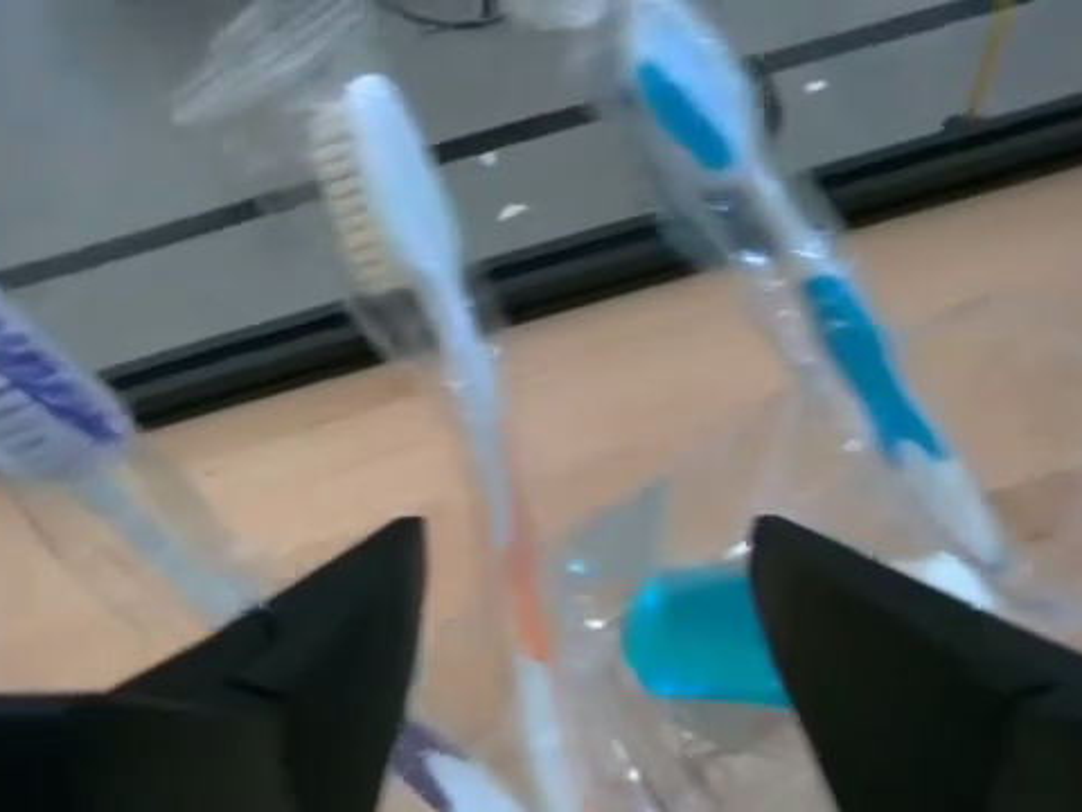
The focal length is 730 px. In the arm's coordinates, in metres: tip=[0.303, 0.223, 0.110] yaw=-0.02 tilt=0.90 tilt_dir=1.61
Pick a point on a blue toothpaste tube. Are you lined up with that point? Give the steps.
Blue toothpaste tube: at (704, 632)
Going straight down, the gripper lands at: (584, 694)
Offset right in the image ≈ 0.028 m
Offset up in the image ≈ 0.006 m
Image right, in the arm's axes = (cos(yaw), sin(yaw)) = (cos(-0.02), sin(-0.02)) = (1.000, -0.020)
Image up, in the arm's axes = (-sin(yaw), cos(yaw)) = (0.020, 1.000)
Move = offset right * image right + offset up * image up = 0.028 * (1.000, -0.020) + 0.006 * (0.020, 1.000) = (0.028, 0.005) m
Goal = tip + move = (0.303, 0.223) + (0.028, 0.005) = (0.331, 0.228) m
Length of the move = sqrt(0.028^2 + 0.005^2) = 0.028 m
Lined up (within 0.02 m)? 0.028 >= 0.02, so no
